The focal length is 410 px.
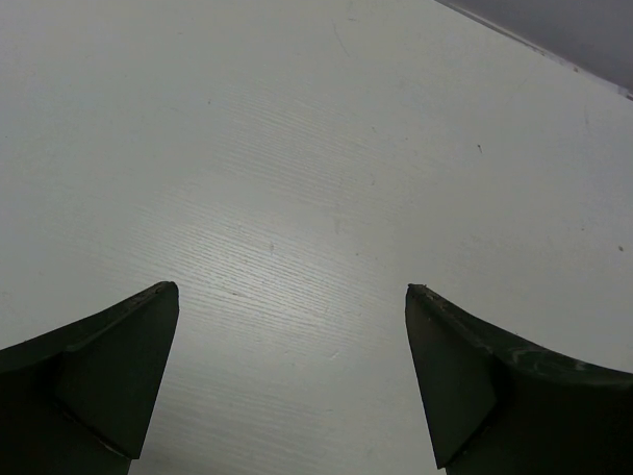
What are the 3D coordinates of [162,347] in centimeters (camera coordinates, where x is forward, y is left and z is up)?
(13.4, 5.1, -3.7)

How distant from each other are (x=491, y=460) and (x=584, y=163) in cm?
51.6

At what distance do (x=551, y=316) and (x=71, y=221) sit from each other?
455 millimetres

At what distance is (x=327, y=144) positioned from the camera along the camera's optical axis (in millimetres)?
396

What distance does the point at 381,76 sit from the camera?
1.429 feet

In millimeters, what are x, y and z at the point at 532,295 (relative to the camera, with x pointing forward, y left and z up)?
(420, -221, -59)

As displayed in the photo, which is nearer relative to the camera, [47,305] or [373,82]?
[47,305]

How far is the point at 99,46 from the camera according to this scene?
355 mm

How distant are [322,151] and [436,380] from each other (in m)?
0.305

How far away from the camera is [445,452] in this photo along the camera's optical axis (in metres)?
0.107

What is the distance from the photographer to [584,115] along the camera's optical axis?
51.3cm

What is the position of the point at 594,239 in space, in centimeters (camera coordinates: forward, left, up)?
(46.5, -31.4, -0.2)

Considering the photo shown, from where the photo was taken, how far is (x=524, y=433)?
0.225ft

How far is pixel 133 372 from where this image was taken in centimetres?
11.1

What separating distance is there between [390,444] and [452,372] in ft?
0.904

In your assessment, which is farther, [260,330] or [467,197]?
[467,197]

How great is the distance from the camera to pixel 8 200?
30.3cm

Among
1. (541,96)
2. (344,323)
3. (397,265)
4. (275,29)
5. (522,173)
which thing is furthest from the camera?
(541,96)

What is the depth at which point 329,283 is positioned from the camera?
1.180 ft

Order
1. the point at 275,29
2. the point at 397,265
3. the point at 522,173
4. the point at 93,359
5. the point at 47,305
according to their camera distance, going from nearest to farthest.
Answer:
the point at 93,359 → the point at 47,305 → the point at 397,265 → the point at 275,29 → the point at 522,173

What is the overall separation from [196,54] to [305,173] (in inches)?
5.95

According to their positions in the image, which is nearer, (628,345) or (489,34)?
(628,345)

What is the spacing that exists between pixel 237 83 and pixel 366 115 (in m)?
0.131
